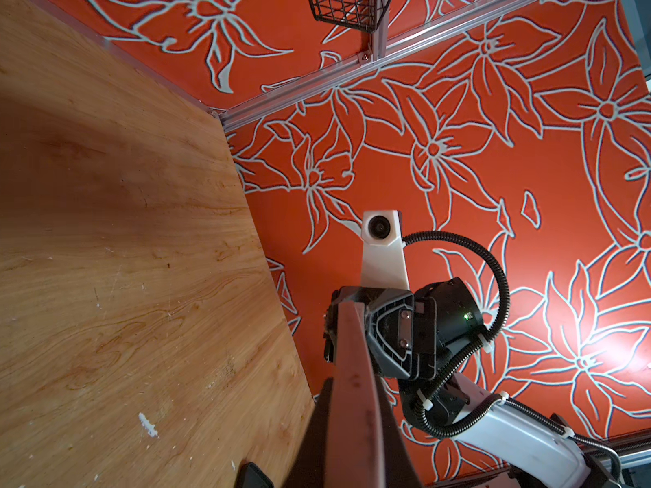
From this vantage point, how far off is the surface at (300,258), in centimetres?
~72 cm
Checking: how far is the surface at (558,458) from my camera right now, in centimetres?
~30 cm
camera to the surface at (316,259) longer than camera to the surface at (496,440)?
yep
The surface at (285,234) is how far from the camera, in centimetres?
~72 cm
From this vantage point, how far off is the surface at (357,344), in centimetres?
~9 cm
Please give distance of the surface at (285,234) from the surface at (300,258). (in centimetres)
~7 cm
